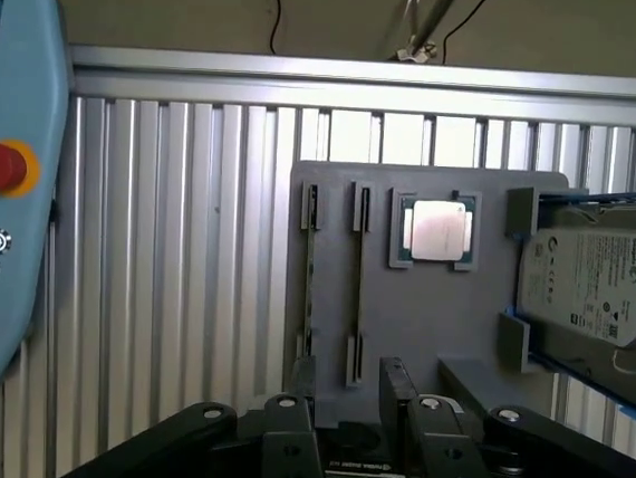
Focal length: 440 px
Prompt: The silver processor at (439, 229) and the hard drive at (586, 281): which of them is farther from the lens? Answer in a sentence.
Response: Of the silver processor at (439, 229) and the hard drive at (586, 281), the more remote from the camera is the silver processor.

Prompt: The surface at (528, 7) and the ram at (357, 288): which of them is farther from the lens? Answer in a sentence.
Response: Of the surface at (528, 7) and the ram at (357, 288), the more remote from the camera is the surface at (528, 7).

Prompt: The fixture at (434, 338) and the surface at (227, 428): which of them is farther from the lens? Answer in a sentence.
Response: Of the fixture at (434, 338) and the surface at (227, 428), the more remote from the camera is the fixture at (434, 338).

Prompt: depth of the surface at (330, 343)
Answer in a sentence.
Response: Looking through the camera, the surface at (330, 343) is about 33.0 centimetres away.

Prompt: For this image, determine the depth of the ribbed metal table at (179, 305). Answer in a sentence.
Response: In this image, the depth of the ribbed metal table at (179, 305) is roughly 33.4 centimetres.

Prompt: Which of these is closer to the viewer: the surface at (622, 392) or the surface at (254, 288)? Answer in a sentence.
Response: Between the surface at (254, 288) and the surface at (622, 392), the nearer to the camera turns out to be the surface at (622, 392).

